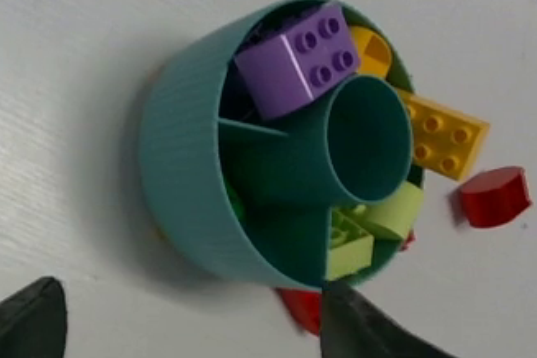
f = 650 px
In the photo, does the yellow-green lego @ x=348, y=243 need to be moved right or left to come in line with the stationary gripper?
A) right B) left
B
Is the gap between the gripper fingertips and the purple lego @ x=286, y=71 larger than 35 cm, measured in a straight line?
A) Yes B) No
B
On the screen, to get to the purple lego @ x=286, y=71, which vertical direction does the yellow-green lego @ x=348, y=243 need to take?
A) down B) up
B
